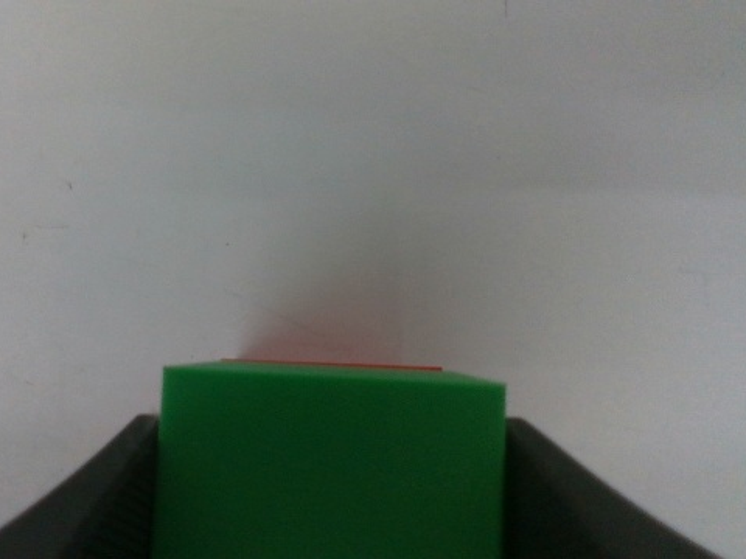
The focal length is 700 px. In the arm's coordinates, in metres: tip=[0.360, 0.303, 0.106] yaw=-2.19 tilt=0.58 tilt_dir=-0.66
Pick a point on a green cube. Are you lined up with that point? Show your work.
Green cube: pixel (331, 465)
Spot straight below the gripper: (320, 472)
Gap right in the picture ≈ 0.000 m
Gap up in the picture ≈ 0.001 m
Picture right, in the arm's axes = (cos(yaw), sin(yaw)) = (cos(-2.19), sin(-2.19)) = (-0.580, -0.814)
Picture up, in the arm's axes = (-sin(yaw), cos(yaw)) = (0.814, -0.580)
Move = gap right * picture right + gap up * picture up = 0.000 * (-0.580, -0.814) + 0.001 * (0.814, -0.580) = (0.001, -0.001) m
Goal = tip + move = (0.360, 0.303) + (0.001, -0.001) = (0.361, 0.302) m
Length of the move = sqrt(0.001^2 + (-0.001)^2) = 0.001 m
Lined up (within 0.02 m)? 0.001 < 0.02, so yes
